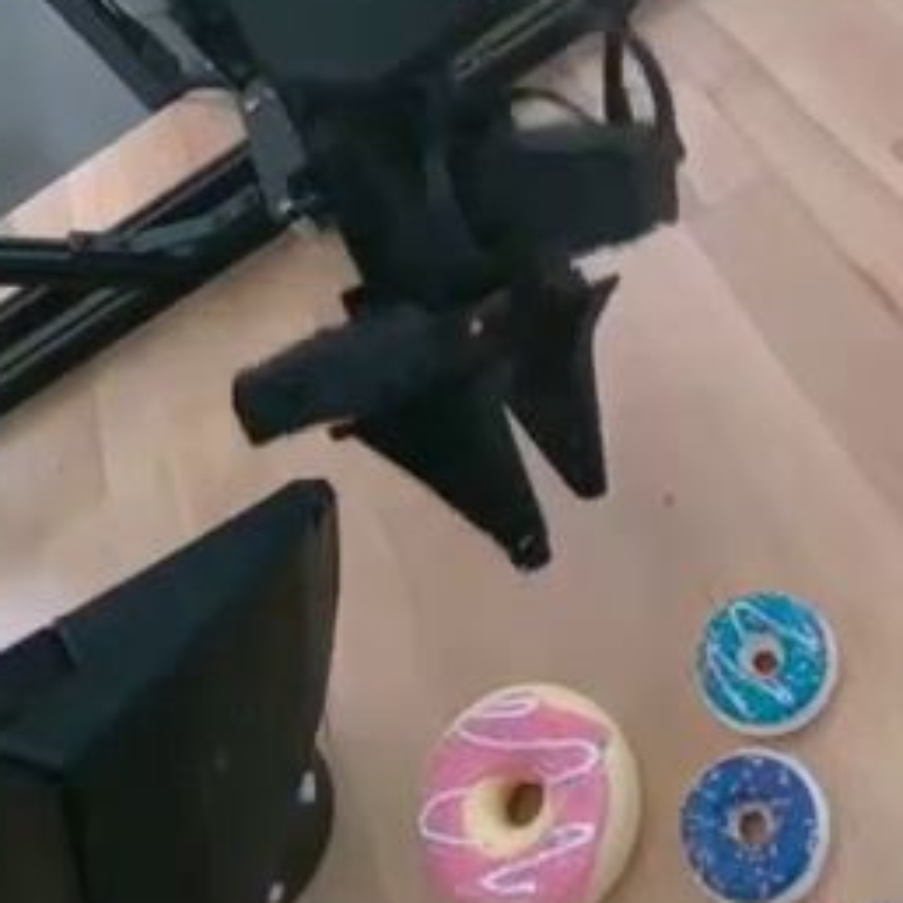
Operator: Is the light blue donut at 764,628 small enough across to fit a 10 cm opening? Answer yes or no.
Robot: Yes.
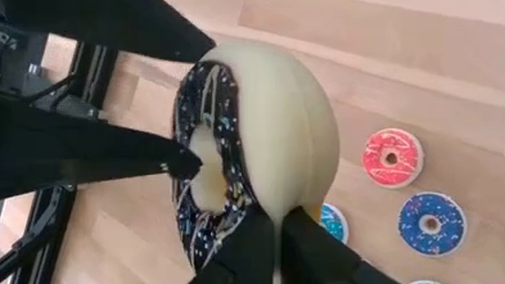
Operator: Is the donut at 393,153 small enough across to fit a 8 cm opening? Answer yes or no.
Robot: Yes.
